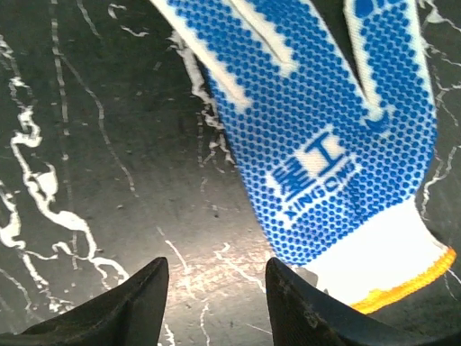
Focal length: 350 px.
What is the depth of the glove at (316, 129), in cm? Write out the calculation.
True span: about 10.3 cm
Edges: (239, 167), (428, 74)
Span in pixels = sqrt((428 - 239)^2 + (167 - 74)^2) = 211 px
Distance = focal length * true span / span in pixels = 350 * 10.3 / 211 = 17.1 cm
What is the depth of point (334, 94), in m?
0.174
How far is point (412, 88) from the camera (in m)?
0.173
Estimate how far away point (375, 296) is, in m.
0.207
